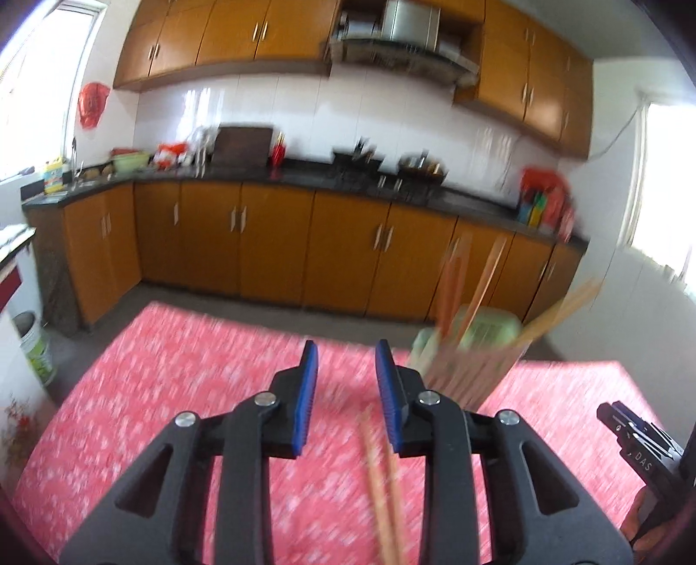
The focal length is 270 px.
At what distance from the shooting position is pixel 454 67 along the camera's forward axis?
1.021 metres

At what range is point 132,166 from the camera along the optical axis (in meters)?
1.282

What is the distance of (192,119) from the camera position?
145.4cm

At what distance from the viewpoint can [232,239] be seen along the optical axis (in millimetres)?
1319

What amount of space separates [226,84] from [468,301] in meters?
2.221

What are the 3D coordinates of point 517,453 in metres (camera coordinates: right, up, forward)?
(0.046, -0.046, 0.050)

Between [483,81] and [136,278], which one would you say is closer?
[483,81]

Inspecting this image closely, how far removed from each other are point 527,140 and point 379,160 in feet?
4.450

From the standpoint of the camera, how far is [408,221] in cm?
130.3

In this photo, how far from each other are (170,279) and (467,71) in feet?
7.122

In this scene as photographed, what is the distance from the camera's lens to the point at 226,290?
147.0 centimetres

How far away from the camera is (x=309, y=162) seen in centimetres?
165.0

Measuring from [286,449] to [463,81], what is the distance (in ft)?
6.168

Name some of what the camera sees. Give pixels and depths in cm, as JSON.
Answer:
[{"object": "bench", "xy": [174, 369], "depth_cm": 30.6}]

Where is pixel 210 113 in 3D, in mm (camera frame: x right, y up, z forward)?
(-982, 1229, 1451)

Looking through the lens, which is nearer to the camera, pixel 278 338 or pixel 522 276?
pixel 278 338

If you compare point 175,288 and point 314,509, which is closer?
point 314,509

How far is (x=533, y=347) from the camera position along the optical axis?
1.560 m
